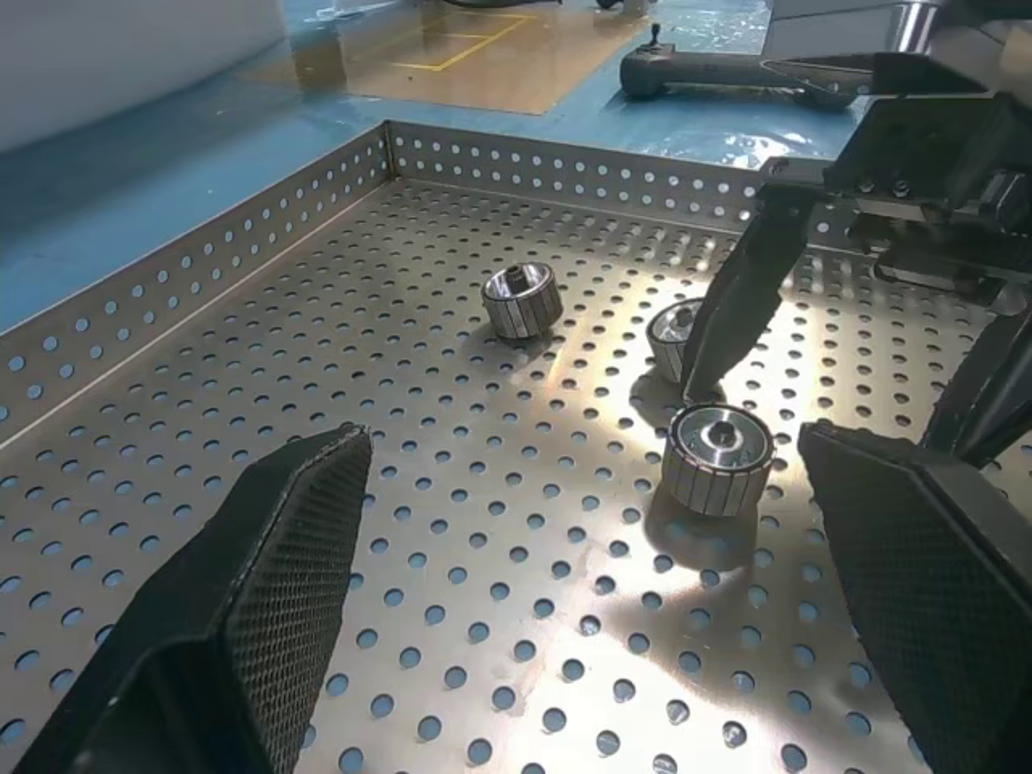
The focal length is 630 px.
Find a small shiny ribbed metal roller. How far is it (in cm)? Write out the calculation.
Location: (718, 455)
Edges: (707, 515), (727, 407)
Size in pixels = sqrt((727 - 707)^2 + (515 - 407)^2) = 110 px
True size ≈ 3.8 cm
Depth = focal length * true size / size in pixels = 630 * 3.8 / 110 = 21.8 cm
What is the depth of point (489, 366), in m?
0.285
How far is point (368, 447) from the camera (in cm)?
9.9
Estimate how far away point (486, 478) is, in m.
0.234
